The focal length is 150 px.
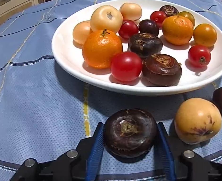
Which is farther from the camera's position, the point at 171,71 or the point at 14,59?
the point at 14,59

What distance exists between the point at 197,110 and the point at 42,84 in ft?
0.582

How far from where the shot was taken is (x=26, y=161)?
71 millimetres

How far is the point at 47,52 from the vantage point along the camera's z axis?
221 millimetres

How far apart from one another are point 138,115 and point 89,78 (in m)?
0.050

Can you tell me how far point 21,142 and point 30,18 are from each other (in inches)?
16.38

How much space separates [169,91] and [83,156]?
7.9 centimetres

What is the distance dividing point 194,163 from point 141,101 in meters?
0.089

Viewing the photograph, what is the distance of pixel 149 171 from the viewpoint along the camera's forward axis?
0.337ft

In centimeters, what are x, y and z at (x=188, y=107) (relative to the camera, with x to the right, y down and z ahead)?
(6.0, 1.4, 10.2)

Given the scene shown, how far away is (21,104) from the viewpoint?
15.9 cm

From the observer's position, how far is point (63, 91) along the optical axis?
0.163m

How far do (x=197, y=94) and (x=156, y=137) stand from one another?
0.260ft

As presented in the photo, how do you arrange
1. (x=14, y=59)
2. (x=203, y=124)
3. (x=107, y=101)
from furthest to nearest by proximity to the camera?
(x=14, y=59) > (x=107, y=101) > (x=203, y=124)

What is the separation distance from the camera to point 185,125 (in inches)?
3.81

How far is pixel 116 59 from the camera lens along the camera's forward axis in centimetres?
13.9

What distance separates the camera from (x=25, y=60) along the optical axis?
0.222 m

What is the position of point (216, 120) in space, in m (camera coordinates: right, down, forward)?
(0.079, 0.023, 0.088)

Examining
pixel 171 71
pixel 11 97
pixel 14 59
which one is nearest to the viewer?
pixel 171 71

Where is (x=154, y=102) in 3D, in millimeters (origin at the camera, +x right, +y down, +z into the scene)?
(44, 13, 143)

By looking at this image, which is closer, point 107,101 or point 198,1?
point 107,101

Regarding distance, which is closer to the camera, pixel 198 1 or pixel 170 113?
pixel 170 113

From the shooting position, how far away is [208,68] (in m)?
0.148
